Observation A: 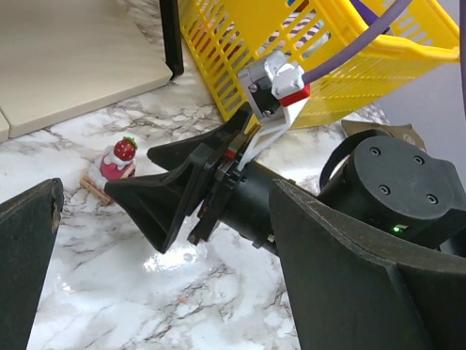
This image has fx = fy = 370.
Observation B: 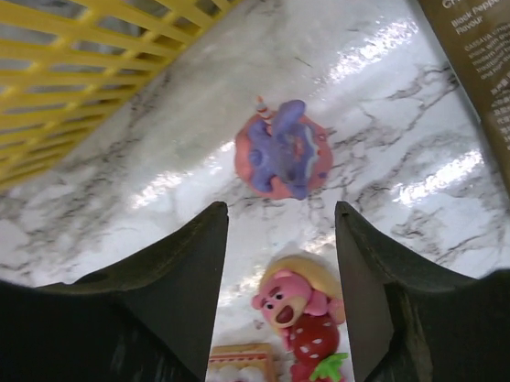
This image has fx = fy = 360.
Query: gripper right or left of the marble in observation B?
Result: left
